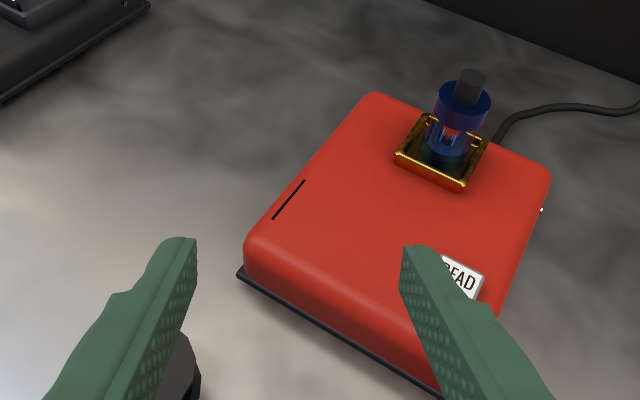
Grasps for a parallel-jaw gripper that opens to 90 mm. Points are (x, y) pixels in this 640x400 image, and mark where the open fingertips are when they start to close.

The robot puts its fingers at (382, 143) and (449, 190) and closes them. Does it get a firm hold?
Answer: No

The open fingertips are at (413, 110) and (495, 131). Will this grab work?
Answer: Yes

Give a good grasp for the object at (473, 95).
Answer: [[407, 110], [498, 144]]

